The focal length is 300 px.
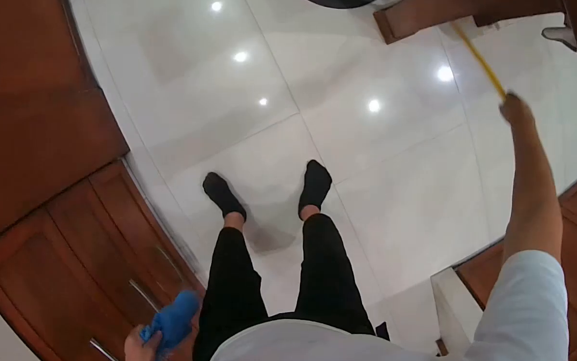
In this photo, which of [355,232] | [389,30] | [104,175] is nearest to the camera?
[389,30]

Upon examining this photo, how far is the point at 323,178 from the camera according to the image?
3.588ft

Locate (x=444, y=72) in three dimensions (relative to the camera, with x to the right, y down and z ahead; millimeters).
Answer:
(591, -397, 960)

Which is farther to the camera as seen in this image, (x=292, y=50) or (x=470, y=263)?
(x=470, y=263)

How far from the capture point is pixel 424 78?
96.5 centimetres

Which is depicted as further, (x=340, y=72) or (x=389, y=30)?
(x=340, y=72)

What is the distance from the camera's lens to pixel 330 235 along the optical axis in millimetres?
898

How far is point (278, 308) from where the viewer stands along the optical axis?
133.4 cm

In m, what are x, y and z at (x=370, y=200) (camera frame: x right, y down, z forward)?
(0.323, 0.081, 1.149)

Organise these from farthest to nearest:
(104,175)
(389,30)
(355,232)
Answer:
(355,232)
(104,175)
(389,30)

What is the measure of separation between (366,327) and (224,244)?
1.688ft

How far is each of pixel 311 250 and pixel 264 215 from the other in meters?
0.344

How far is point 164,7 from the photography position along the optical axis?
0.879 meters

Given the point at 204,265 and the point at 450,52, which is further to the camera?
the point at 204,265

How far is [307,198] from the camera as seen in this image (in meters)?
1.122

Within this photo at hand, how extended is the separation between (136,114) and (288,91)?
59.2 cm

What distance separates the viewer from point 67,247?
0.658 meters

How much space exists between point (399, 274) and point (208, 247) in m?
0.885

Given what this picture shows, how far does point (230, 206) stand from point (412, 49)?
0.895m

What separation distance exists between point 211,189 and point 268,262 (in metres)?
0.404

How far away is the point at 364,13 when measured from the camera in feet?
2.942

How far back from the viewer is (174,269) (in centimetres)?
105.4

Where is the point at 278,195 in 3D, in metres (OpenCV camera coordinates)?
(-0.036, 0.056, 1.116)
